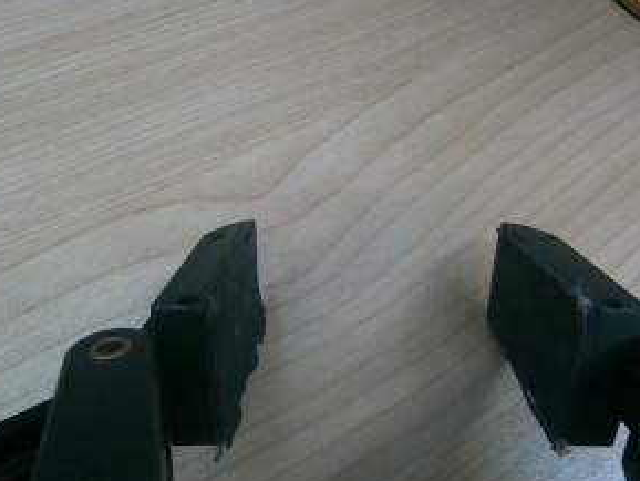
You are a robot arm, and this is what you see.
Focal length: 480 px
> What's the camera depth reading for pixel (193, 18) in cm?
16.0 centimetres
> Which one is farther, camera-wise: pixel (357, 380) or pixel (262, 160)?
pixel (262, 160)
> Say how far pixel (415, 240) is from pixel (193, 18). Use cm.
10.6 centimetres
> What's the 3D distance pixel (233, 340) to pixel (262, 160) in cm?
6.5 centimetres
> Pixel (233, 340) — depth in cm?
8.0 centimetres
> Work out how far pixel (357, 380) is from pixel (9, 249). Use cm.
9.2 centimetres
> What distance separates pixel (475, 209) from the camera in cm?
12.5 centimetres
